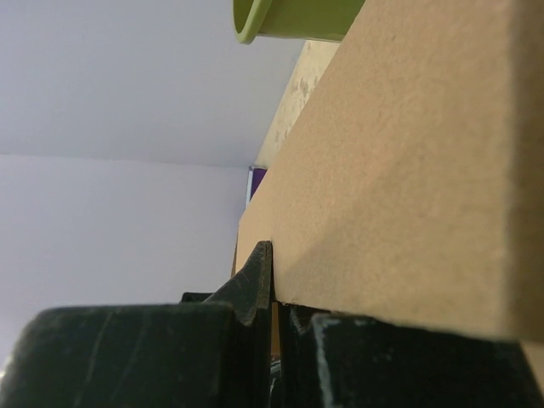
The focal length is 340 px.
foreground pick, the spot at (17,372) vs the spot at (245,28):
spot at (17,372)
foreground pick, the spot at (392,77) vs the spot at (149,119):
spot at (392,77)
foreground pick, the spot at (72,58) vs the spot at (283,165):
spot at (283,165)
